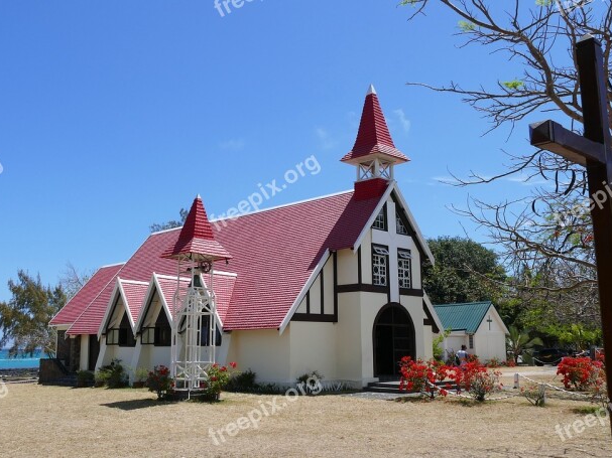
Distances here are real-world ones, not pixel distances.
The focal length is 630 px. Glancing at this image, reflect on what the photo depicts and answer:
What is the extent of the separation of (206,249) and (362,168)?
26.9ft

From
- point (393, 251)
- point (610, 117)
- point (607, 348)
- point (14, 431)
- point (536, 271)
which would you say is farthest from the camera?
point (393, 251)

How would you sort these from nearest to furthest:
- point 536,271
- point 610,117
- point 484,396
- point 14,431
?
point 610,117, point 536,271, point 14,431, point 484,396

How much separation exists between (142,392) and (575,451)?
15746mm

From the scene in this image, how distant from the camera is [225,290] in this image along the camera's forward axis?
25046 mm

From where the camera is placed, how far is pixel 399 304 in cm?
2480

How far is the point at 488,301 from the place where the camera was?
44.6 m

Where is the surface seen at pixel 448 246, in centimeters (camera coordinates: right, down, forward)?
(1243, 151, 5584)

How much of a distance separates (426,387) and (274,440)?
884 centimetres

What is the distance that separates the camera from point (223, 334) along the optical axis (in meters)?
23.4

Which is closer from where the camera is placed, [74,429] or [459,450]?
[459,450]

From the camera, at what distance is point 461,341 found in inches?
1628

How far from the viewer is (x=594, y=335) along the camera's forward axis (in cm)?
3721

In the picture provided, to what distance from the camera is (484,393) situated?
17830 mm

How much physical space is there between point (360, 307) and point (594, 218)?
17715 mm

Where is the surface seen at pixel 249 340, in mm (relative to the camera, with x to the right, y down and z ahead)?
(-2083, 4123, 23335)

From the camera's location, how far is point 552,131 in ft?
17.2

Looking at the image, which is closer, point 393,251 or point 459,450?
point 459,450

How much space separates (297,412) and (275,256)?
1005cm

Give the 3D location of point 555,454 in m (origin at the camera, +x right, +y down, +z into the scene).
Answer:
(3.85, 3.49, 9.91)

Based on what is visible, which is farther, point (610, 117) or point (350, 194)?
point (350, 194)

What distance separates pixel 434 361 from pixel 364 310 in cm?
333

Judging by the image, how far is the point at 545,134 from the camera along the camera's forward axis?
17.1 ft
